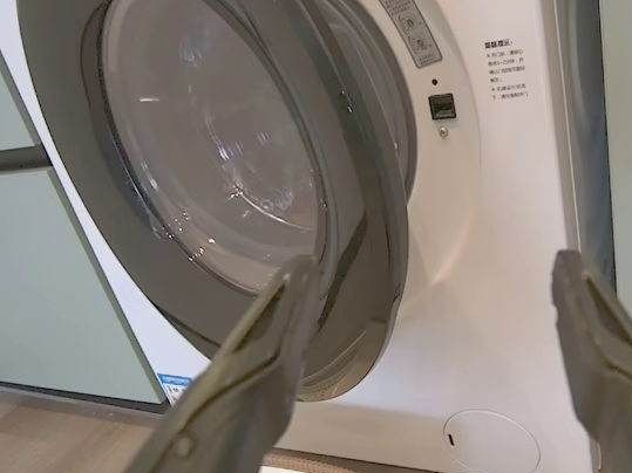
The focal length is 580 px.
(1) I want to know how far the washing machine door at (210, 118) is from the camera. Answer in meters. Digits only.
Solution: 0.633
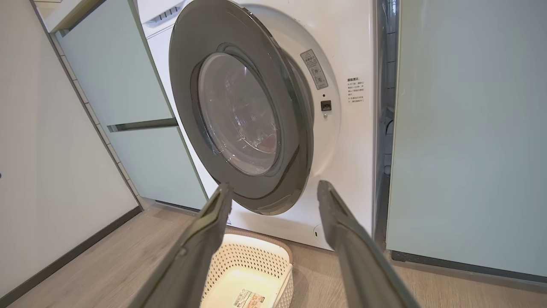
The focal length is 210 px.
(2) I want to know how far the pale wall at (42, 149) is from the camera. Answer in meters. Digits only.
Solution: 0.835
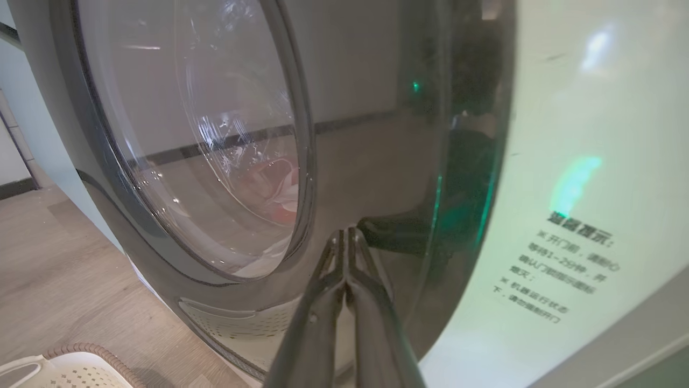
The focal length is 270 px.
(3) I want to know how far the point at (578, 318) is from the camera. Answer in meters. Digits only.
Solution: 0.099
